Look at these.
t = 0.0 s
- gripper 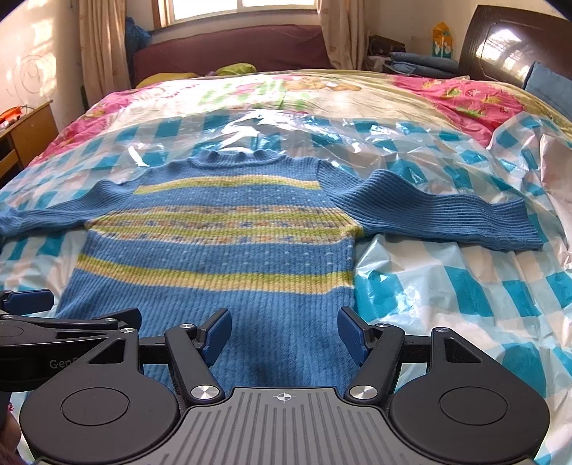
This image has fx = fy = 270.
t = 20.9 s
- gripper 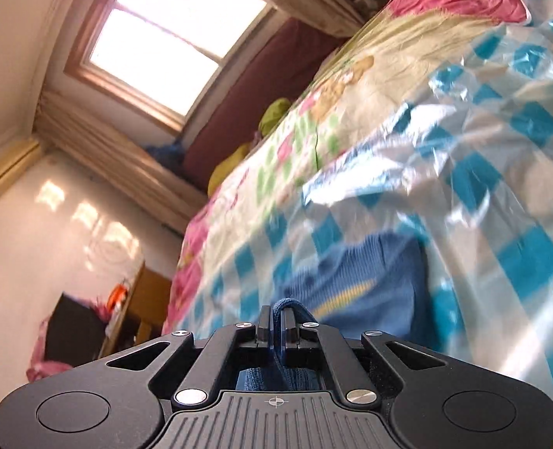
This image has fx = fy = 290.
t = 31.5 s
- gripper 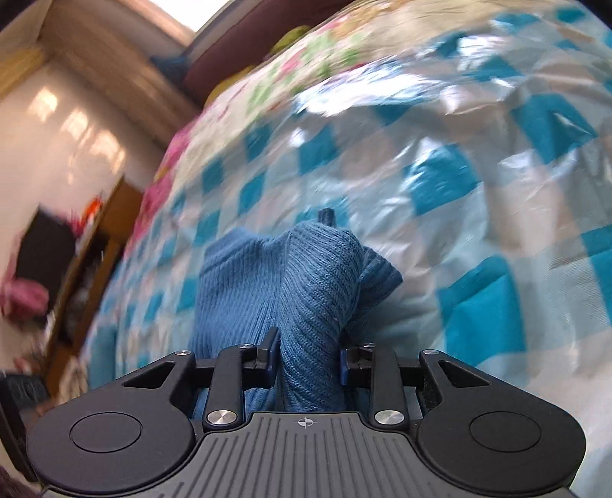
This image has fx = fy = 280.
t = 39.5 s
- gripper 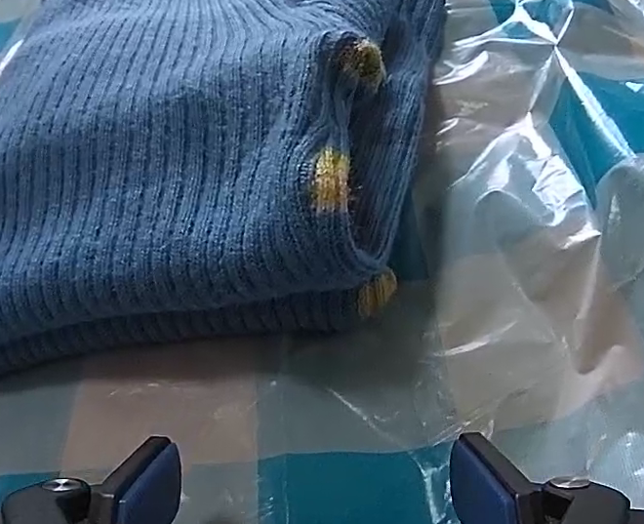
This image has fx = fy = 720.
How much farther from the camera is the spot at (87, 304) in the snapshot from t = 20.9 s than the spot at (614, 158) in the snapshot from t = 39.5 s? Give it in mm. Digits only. 1363
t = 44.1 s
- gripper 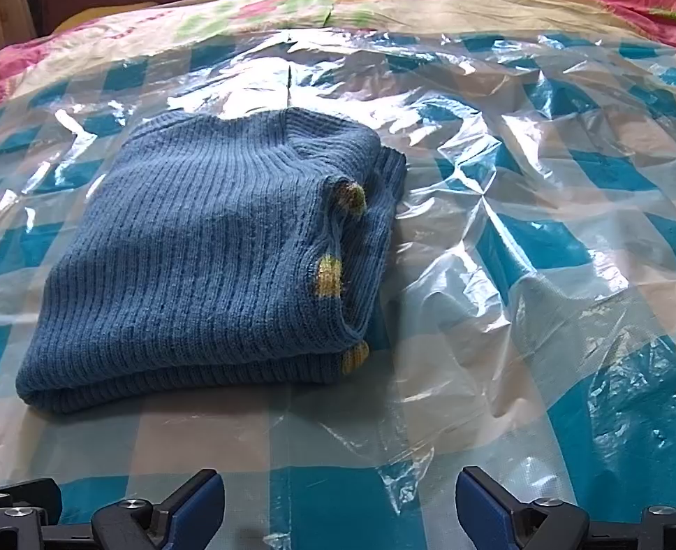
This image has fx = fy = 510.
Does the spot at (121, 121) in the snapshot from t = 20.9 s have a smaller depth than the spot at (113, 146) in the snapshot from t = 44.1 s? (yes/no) no
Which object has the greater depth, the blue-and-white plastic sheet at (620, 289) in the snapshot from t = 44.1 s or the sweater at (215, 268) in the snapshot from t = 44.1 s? sweater
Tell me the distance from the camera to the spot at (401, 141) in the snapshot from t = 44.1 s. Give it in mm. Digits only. 373
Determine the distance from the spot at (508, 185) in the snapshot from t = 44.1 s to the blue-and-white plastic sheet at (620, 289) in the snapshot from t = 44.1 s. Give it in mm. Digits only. 122
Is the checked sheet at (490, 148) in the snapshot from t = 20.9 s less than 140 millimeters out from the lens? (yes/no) no
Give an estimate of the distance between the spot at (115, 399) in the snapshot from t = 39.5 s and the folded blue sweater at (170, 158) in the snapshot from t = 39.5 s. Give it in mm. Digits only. 72
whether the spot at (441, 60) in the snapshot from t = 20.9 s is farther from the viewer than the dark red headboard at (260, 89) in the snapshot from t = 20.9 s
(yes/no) no
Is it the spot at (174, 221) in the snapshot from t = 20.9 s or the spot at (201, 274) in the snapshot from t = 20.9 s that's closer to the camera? spot at (201, 274) in the snapshot from t = 20.9 s
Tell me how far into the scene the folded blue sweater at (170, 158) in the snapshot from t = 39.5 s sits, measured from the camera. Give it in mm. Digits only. 207
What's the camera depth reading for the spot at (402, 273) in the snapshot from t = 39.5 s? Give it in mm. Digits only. 216
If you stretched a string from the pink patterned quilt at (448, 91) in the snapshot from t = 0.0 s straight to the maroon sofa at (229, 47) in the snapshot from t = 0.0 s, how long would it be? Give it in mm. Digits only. 1676
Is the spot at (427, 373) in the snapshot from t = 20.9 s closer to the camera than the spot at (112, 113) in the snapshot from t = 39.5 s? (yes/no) yes
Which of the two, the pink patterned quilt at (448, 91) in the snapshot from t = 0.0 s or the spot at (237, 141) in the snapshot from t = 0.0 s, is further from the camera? pink patterned quilt at (448, 91) in the snapshot from t = 0.0 s
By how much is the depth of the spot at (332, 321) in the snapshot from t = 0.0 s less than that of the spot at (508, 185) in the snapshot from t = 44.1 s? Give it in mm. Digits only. 84
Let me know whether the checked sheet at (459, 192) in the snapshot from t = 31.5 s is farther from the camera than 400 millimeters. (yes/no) no
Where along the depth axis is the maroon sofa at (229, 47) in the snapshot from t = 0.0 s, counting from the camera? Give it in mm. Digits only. 1704
